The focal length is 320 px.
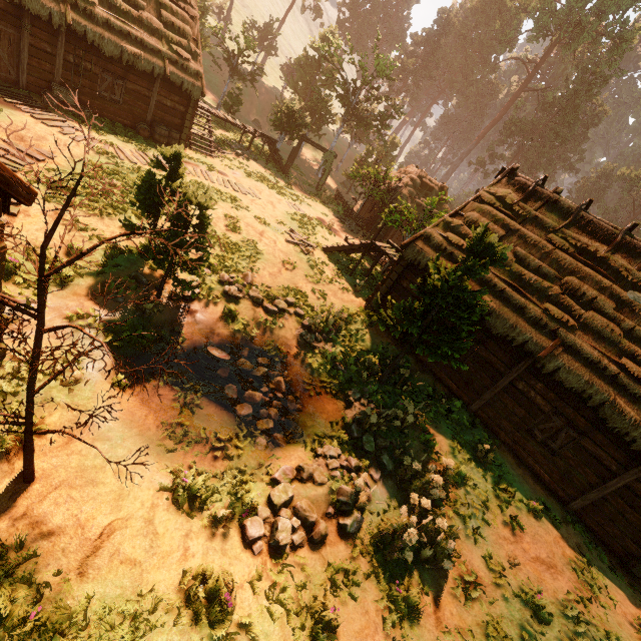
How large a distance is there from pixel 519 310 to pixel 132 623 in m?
12.4

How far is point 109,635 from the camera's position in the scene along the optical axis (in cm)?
431

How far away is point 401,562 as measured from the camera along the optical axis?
23.9 ft

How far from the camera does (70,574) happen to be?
4.68 meters

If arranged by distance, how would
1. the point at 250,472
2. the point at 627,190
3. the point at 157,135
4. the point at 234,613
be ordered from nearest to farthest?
the point at 234,613 < the point at 250,472 < the point at 157,135 < the point at 627,190

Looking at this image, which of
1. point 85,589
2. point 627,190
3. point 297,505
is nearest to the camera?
point 85,589

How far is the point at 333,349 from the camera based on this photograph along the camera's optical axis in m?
12.1

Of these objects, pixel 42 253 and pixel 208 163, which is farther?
pixel 208 163

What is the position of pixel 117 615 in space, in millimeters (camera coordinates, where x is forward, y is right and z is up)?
(4520, -2860, -4159)

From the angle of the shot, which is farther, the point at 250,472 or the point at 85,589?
the point at 250,472

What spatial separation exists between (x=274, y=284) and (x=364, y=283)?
4.69 meters

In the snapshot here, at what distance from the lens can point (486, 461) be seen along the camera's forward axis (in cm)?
1052

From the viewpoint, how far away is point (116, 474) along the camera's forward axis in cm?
582

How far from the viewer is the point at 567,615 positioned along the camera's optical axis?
716 centimetres

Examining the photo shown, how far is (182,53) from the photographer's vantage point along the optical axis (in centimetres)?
1697

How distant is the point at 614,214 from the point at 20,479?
81.8 m

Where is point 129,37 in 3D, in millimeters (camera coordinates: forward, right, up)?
(15242, -9074, 13456)

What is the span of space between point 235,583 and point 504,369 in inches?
406

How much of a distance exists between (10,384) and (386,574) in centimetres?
837

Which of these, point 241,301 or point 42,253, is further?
point 241,301

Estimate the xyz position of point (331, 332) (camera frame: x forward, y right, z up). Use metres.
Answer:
(12.67, 0.42, -0.46)

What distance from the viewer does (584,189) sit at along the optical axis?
56719 mm

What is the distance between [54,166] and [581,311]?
62.5ft
